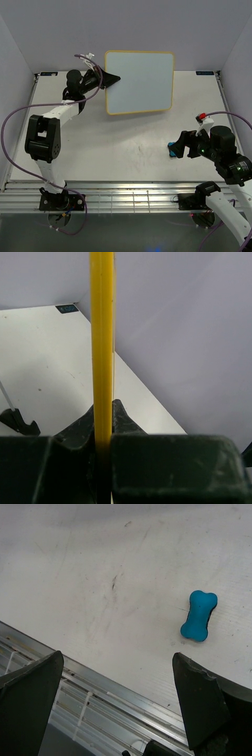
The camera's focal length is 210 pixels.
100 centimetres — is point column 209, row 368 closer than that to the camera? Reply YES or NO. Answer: YES
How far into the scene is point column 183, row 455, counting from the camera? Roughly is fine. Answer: 3 centimetres
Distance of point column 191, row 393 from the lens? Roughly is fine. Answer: 79 centimetres
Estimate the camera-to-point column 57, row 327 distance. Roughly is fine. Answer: 61 centimetres
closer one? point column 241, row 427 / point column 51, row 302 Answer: point column 51, row 302
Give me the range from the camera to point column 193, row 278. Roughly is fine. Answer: 66 centimetres
